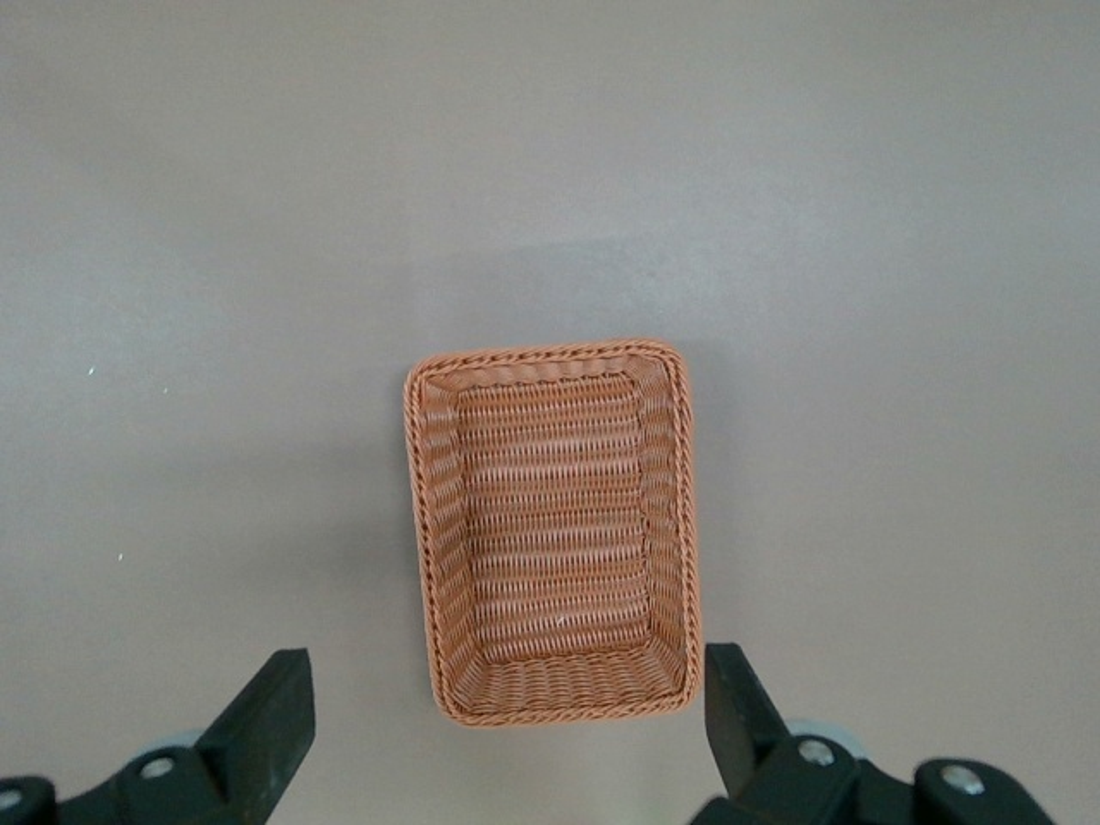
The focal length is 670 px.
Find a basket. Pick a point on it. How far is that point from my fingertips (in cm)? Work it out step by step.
Where the fingertips would meet: pixel (510, 657), depth ≈ 16.4 cm
Basket: pixel (552, 451), depth ≈ 63.1 cm
Forward = object depth - fingertip depth = 63.1 - 16.4 = 46.7 cm
Right of the fingertips ≈ 0.9 cm
Down from the fingertips ≈ -2.6 cm
Straight-line distance = sqrt(forward^2 + right^2 + down^2) = sqrt(46.7^2 + 0.9^2 + (-2.6)^2) = 46.8 cm
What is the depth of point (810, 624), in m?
0.649
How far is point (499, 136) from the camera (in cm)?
59.8
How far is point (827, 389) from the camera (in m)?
0.622
